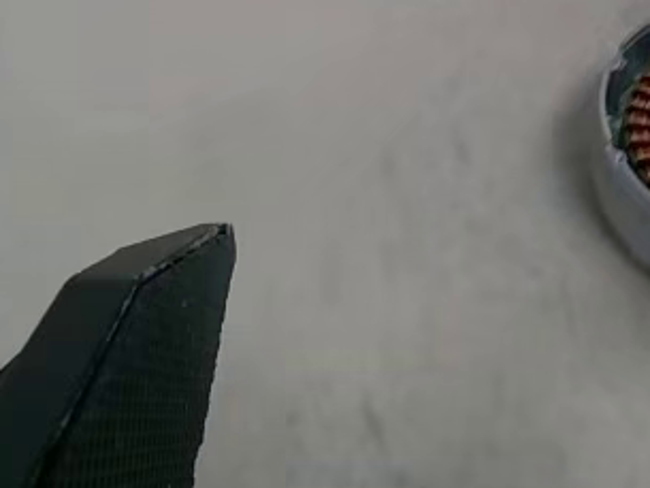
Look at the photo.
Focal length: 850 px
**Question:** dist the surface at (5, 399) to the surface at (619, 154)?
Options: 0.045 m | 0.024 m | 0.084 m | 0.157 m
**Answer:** 0.157 m

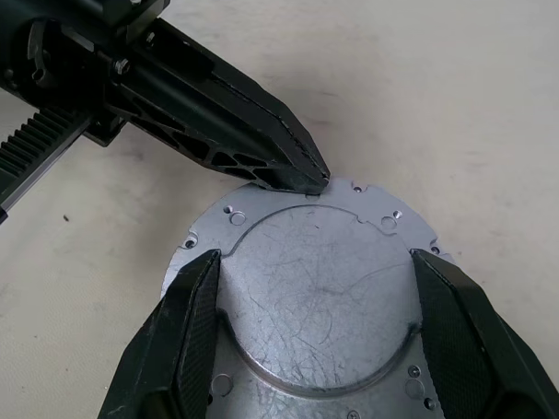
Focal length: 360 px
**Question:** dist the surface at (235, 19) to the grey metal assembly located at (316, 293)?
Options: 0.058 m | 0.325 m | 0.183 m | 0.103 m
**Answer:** 0.183 m

